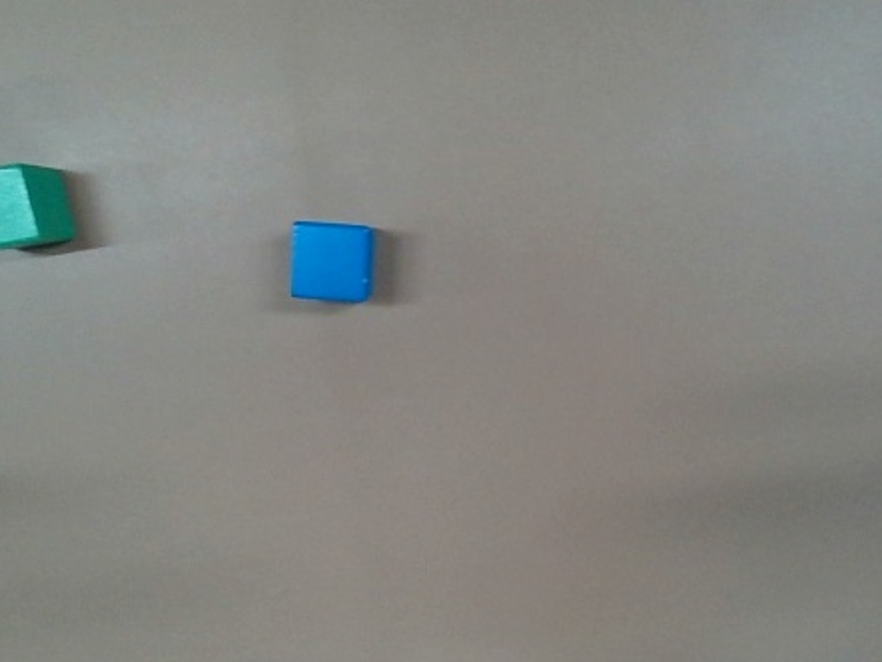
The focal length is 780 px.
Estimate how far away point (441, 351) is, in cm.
55.9
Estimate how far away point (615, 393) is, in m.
0.560
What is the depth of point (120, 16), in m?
0.521
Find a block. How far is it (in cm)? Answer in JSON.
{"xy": [12, 206], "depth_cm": 49.9}
